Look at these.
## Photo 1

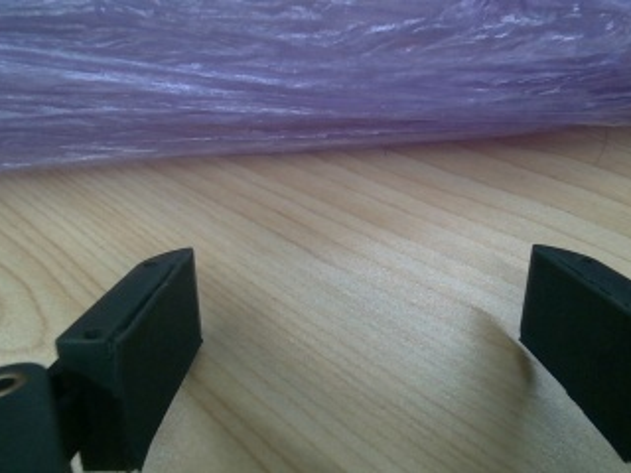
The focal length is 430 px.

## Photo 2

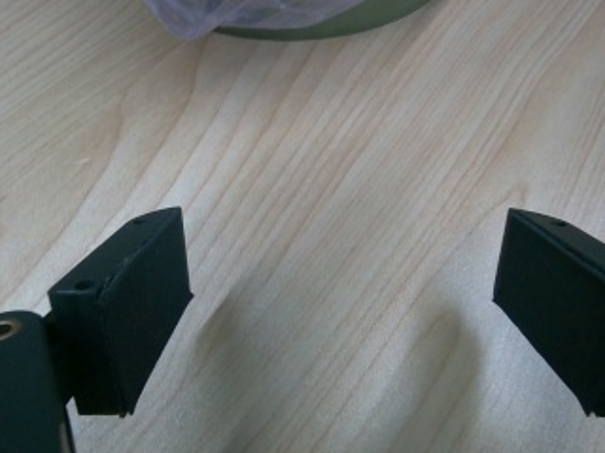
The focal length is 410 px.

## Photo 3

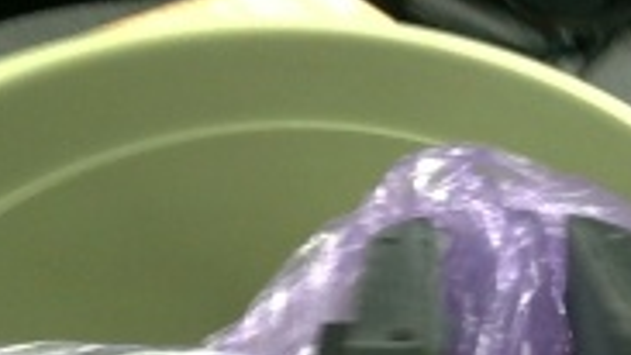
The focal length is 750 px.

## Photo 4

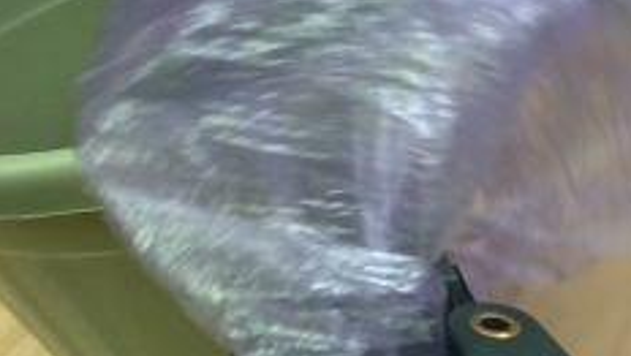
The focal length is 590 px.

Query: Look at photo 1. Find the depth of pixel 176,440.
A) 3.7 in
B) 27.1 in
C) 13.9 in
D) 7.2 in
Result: A)
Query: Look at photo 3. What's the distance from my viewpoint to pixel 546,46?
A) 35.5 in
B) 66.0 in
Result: B)
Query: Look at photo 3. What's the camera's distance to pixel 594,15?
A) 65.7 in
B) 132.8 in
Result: A)
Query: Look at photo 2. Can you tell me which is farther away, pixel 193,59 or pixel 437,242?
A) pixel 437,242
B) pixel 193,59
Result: B)
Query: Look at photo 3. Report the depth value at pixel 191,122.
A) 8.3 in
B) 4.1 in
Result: A)
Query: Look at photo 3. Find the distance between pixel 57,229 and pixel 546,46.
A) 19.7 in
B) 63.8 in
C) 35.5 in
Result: B)
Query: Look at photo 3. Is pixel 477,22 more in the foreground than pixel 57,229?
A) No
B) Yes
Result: A)
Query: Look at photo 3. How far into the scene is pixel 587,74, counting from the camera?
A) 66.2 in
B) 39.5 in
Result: A)
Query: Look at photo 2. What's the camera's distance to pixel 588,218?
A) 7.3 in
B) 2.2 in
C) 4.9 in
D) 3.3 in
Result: C)
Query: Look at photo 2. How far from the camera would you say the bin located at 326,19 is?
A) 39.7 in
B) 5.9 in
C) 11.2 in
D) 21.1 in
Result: B)
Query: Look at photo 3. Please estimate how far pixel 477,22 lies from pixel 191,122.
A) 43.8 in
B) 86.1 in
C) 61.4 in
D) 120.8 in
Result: C)
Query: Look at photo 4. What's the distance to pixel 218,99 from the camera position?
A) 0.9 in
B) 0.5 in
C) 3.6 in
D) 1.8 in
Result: C)
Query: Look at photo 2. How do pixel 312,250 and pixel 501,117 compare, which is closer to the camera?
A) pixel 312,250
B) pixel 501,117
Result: A)
